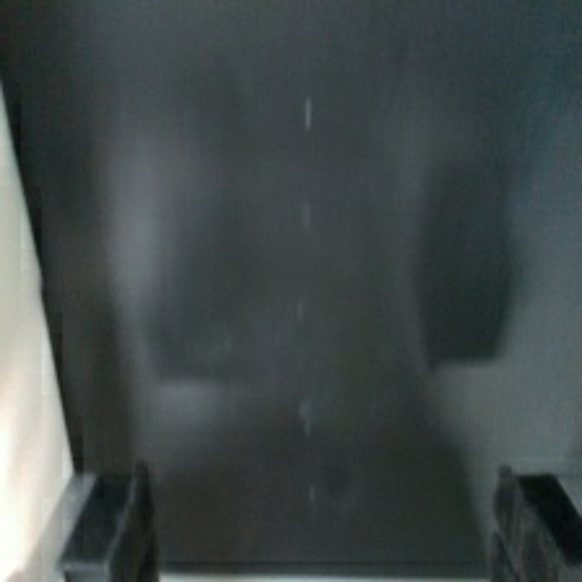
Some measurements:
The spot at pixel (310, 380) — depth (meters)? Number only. 0.103
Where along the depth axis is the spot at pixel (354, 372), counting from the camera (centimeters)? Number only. 10.3
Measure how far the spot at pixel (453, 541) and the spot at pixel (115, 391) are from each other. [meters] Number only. 0.097
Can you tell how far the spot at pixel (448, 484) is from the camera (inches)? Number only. 4.5
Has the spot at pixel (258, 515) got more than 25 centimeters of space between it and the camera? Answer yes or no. No.
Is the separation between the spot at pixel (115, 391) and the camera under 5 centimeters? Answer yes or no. No.
